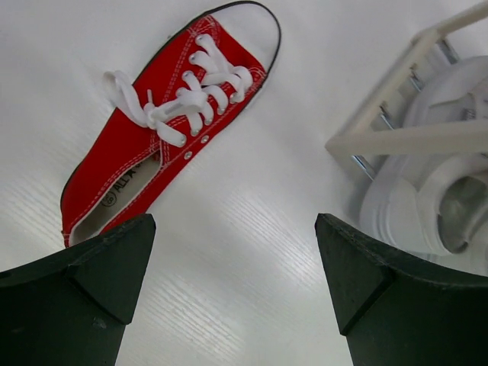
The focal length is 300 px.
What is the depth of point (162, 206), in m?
0.277
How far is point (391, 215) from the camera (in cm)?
27.2
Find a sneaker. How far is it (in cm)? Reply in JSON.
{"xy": [407, 213], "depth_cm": 25.9}
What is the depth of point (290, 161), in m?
0.314
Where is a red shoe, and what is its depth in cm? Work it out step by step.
Location: (194, 84)
Endpoints: (110, 72), (195, 154)
Apparent span = √((195 - 110)² + (154 - 72)²) = 118 px
True span ≈ 8.7 cm
Distance from the camera = focal length · true span / apparent span = 300 · 8.7 / 118 = 22.1 cm
